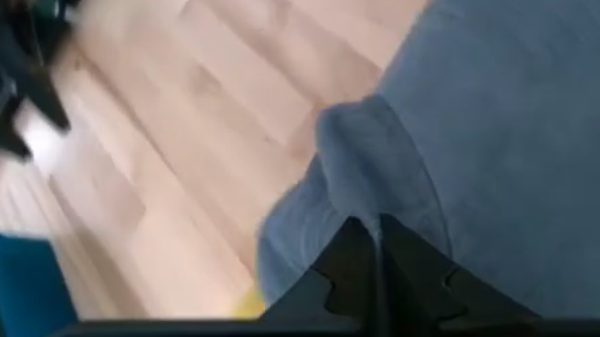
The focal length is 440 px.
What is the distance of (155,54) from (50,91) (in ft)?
0.687

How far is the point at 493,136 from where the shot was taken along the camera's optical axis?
14.2 centimetres

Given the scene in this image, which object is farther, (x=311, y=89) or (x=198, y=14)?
(x=198, y=14)

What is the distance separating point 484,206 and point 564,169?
0.102 feet

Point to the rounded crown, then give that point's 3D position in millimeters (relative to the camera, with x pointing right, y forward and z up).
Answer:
[557,117], at (88, 141, 17)

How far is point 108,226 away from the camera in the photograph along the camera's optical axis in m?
0.453

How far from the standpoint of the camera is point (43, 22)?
0.524 m

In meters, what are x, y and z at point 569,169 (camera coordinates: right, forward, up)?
(0.091, 0.140, 0.000)

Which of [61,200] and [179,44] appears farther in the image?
[61,200]

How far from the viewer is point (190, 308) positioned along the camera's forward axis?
382 millimetres

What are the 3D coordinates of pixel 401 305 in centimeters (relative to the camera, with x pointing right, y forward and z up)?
(1.7, 7.3, -2.3)

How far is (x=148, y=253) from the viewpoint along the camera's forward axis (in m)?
0.417

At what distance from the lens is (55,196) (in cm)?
50.8

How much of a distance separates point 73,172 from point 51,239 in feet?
0.260

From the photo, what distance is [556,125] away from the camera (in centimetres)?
14.1

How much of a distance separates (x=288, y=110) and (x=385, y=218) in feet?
0.849

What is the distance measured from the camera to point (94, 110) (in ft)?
1.603
